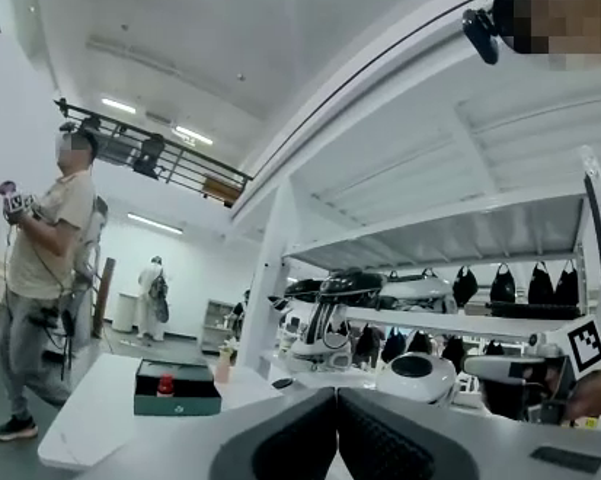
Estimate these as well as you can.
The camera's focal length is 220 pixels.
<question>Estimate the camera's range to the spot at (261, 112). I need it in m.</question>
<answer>approximately 5.805 m</answer>
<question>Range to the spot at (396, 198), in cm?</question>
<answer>approximately 244.9 cm</answer>
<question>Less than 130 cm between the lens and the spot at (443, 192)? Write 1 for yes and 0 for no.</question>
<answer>0</answer>
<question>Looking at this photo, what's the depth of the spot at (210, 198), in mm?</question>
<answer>approximately 4464 mm</answer>
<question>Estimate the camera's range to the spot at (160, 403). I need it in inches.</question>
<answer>approximately 16.6 in</answer>
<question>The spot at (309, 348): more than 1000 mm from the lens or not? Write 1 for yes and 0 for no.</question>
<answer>1</answer>
